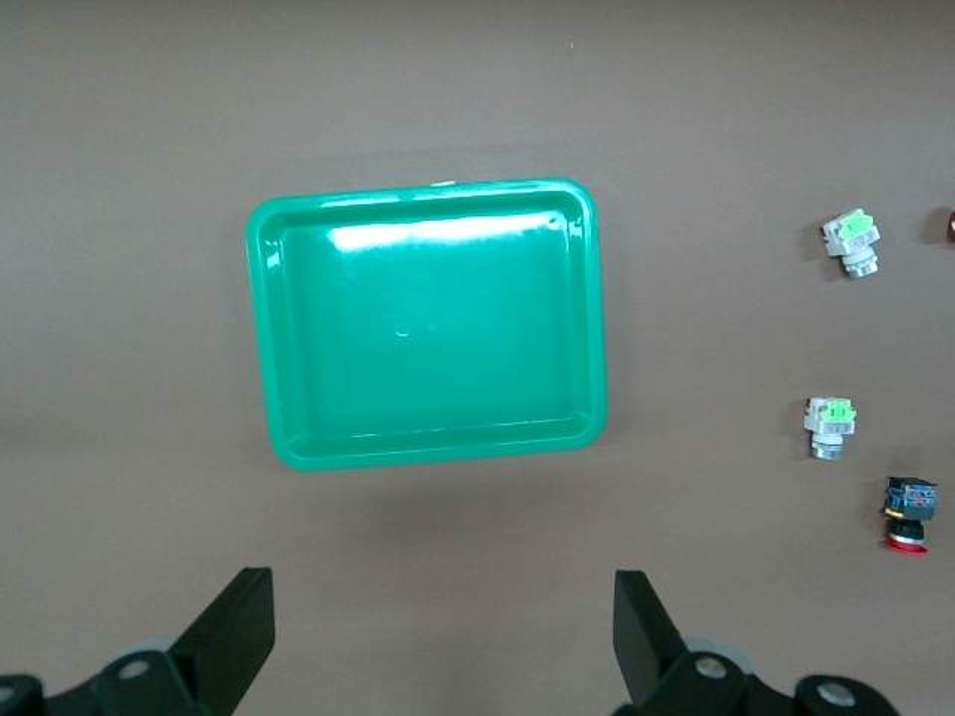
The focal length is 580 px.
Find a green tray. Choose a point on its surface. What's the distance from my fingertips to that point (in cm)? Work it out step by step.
Where the fingertips would meet: pixel (445, 583), depth: about 16.4 cm
Green tray: pixel (429, 316), depth: about 58.7 cm
Forward = object depth - fingertip depth = 58.7 - 16.4 = 42.3 cm
Right of the fingertips: about -4.3 cm
Down from the fingertips: about -11.0 cm
Total distance = sqrt(forward^2 + right^2 + down^2) = sqrt(42.3^2 + (-4.3)^2 + (-11.0)^2) = 43.9 cm
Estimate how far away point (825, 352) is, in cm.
61.0
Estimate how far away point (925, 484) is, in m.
0.614
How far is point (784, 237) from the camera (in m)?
0.591
